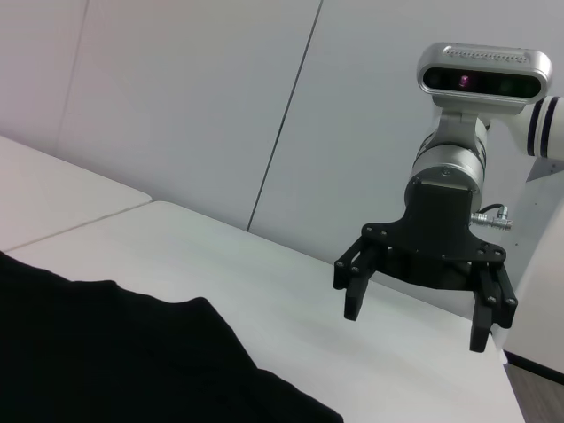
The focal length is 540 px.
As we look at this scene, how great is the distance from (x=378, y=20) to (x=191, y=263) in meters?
0.468

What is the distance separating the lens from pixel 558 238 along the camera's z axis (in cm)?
251.0

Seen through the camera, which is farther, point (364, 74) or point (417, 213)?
point (364, 74)

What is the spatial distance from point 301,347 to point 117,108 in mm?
576

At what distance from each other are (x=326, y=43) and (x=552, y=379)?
2.448m

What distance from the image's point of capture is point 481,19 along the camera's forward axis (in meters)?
0.810

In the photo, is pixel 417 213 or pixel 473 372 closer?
pixel 417 213

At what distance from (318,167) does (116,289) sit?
0.442 m

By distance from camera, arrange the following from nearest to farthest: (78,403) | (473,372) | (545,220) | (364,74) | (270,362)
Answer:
(78,403) → (270,362) → (473,372) → (364,74) → (545,220)

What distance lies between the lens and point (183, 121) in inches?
36.72

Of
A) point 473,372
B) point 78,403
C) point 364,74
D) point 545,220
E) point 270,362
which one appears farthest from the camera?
point 545,220

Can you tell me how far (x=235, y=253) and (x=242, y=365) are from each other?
321 mm

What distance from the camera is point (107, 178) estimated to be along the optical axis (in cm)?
95.3

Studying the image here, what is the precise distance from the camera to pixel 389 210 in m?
0.890

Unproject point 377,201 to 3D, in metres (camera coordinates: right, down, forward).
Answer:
(0.157, -0.016, 0.893)

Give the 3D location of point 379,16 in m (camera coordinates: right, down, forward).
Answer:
(0.148, -0.299, 0.838)

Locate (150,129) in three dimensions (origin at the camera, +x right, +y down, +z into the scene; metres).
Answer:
(-0.231, -0.143, 0.947)

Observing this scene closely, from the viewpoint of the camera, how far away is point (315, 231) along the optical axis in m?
0.926

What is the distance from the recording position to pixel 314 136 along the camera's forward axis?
895 millimetres

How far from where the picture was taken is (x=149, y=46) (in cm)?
91.5

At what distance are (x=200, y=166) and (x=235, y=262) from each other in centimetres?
24.1

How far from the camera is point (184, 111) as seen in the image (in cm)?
92.9
